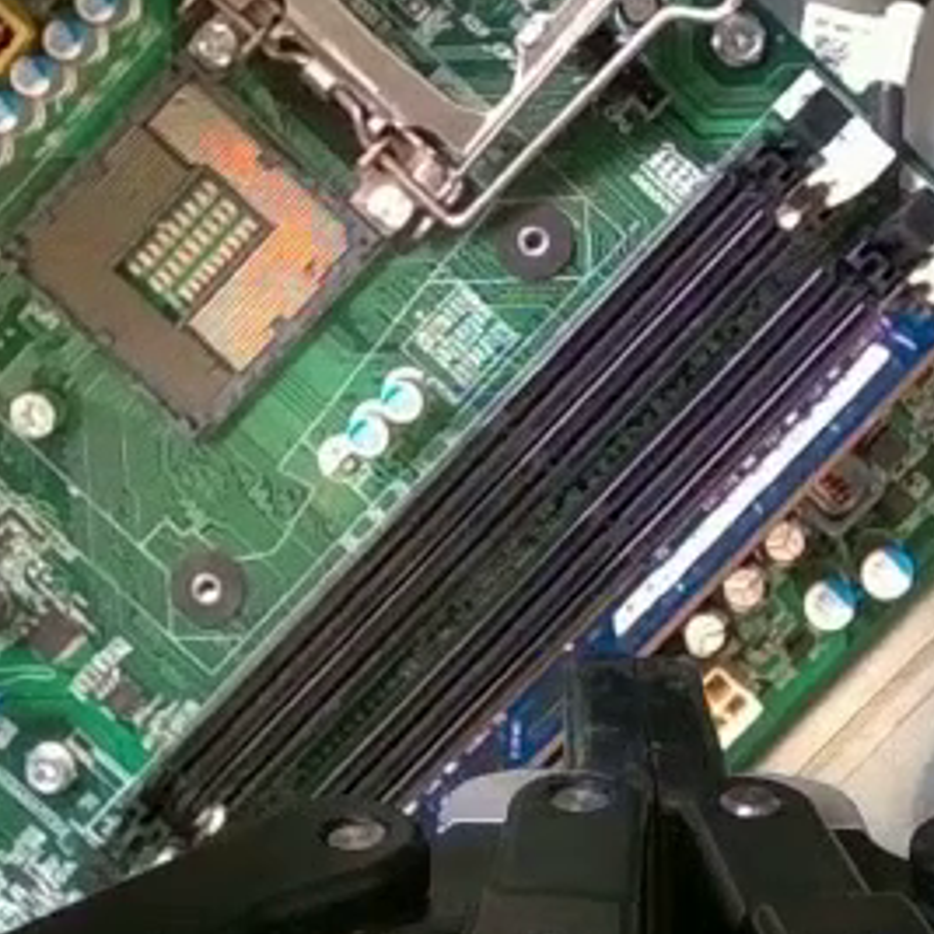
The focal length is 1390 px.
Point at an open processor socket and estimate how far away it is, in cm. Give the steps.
Location: (204, 243)
Opposite edges: (97, 161), (293, 341)
Span in the image = sqrt((293 - 97)^2 + (341 - 161)^2) = 266 px
Actual span: about 4.0 cm
Depth = focal length * actual span / span in the image = 1390 * 4.0 / 266 = 20.9 cm
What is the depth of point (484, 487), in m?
0.21
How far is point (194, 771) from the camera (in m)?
0.21
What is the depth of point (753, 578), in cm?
20.4
